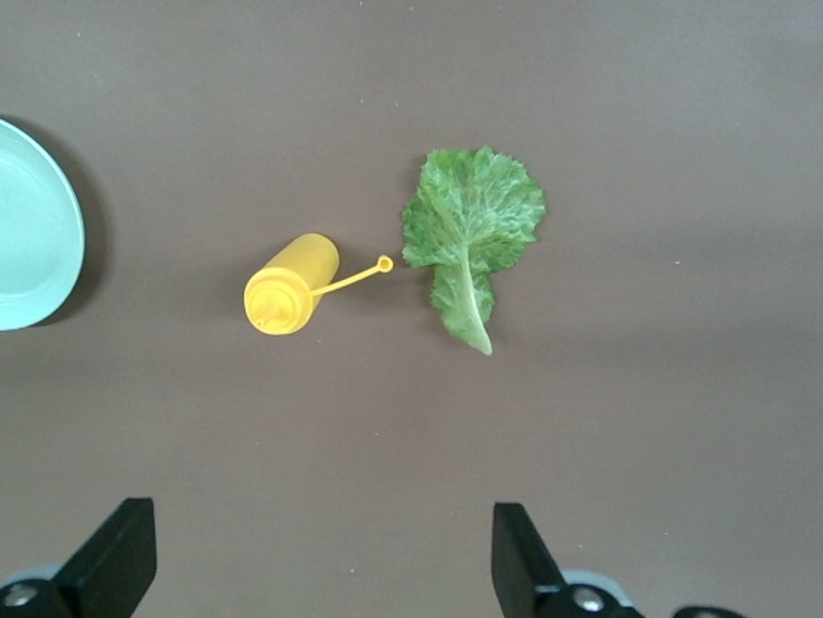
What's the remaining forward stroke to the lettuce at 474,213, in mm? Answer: 326 mm
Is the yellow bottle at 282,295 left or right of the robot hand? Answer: left
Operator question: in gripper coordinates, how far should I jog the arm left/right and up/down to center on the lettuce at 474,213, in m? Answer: 0.103 m to the right and 0.099 m up
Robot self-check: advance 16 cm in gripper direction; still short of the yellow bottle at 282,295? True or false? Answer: true
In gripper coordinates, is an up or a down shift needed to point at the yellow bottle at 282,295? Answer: up
